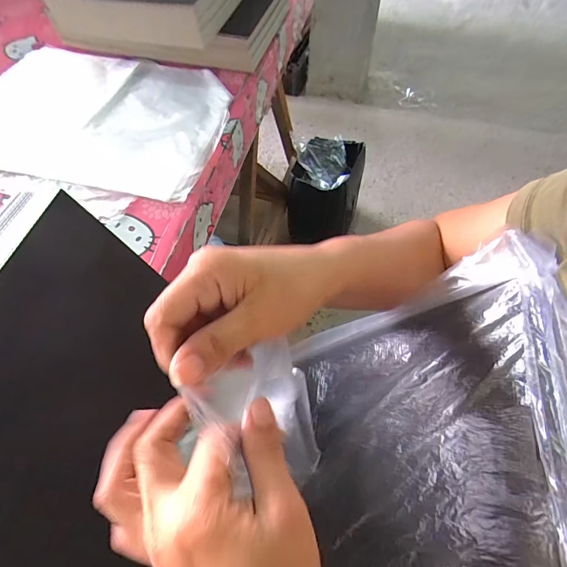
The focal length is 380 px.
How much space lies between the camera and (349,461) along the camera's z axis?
0.32 metres

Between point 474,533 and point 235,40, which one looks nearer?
point 474,533

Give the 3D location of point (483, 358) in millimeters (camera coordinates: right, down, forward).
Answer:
(134, 51, 253)

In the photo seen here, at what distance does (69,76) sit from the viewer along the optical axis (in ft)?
2.29

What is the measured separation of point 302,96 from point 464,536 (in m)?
2.16

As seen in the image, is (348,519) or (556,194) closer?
(556,194)

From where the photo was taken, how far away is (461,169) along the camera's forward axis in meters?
1.83

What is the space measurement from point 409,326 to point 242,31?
0.84 meters

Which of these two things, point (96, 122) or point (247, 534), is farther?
point (96, 122)

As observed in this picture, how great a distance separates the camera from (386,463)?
282mm

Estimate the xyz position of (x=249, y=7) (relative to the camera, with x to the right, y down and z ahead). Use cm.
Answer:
(-7.2, -58.0, 79.3)

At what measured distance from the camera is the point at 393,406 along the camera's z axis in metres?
0.30

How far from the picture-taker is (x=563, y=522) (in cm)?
18.5

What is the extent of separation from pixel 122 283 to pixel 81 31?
0.52m

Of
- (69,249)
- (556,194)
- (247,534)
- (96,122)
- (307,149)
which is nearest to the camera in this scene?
(247,534)

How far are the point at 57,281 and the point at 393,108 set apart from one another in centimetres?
214.1

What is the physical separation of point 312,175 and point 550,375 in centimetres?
114.0

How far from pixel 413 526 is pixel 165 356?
0.645ft

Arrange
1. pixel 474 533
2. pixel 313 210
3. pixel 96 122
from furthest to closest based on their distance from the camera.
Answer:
pixel 313 210 > pixel 96 122 > pixel 474 533

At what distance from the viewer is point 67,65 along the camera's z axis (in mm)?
691

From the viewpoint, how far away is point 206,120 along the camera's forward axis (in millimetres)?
585

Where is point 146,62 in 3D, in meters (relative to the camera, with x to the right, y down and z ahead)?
(-0.243, -0.393, 0.669)

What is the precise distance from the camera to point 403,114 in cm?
204.9
